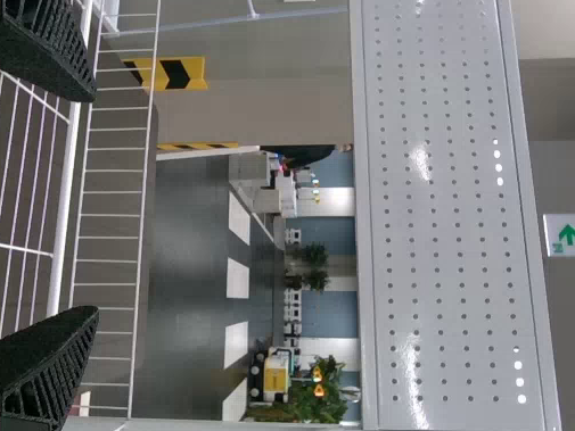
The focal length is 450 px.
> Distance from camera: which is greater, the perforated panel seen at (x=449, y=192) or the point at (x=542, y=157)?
the point at (x=542, y=157)
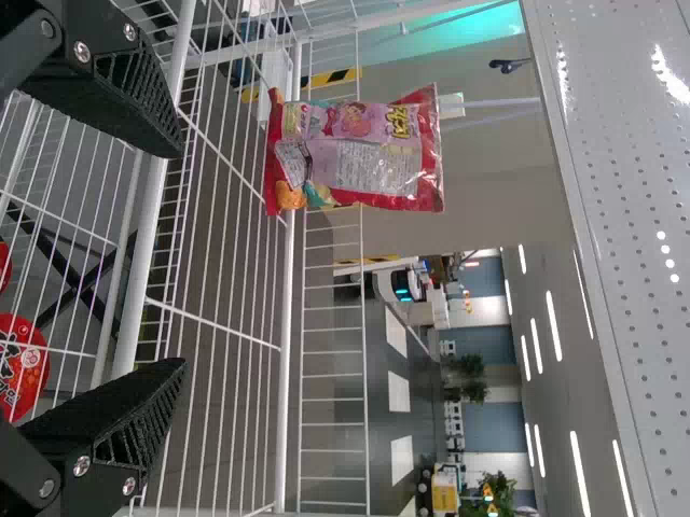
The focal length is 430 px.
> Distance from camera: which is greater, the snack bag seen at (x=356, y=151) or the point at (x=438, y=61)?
the point at (x=438, y=61)
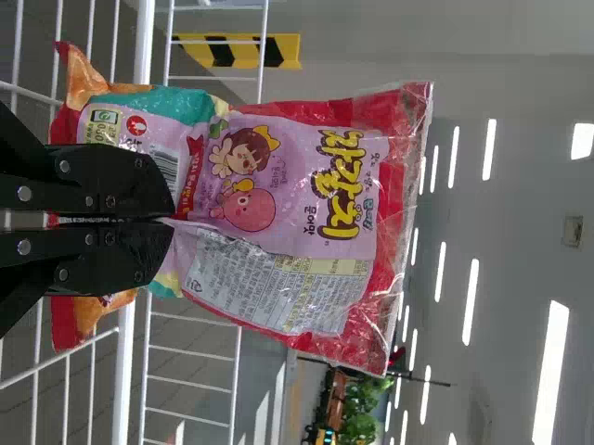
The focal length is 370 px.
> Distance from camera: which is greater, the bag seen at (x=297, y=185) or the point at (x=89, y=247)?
the bag seen at (x=297, y=185)
